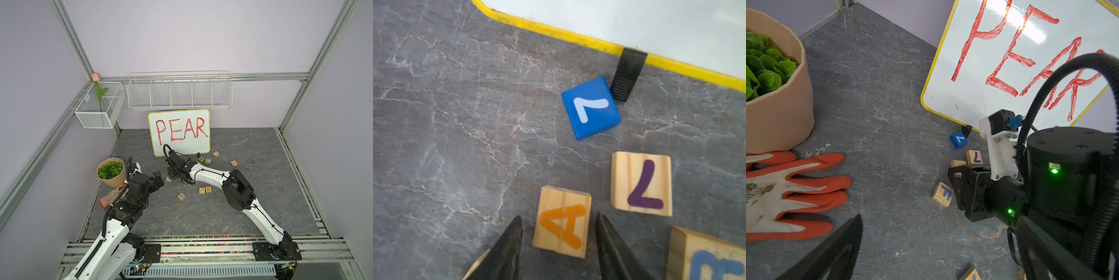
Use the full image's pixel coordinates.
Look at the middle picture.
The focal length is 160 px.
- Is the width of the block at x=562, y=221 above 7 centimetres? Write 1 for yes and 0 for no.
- 0
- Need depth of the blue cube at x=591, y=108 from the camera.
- 9.6 centimetres
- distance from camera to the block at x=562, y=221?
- 8.6 centimetres
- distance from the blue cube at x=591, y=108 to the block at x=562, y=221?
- 6.3 centimetres
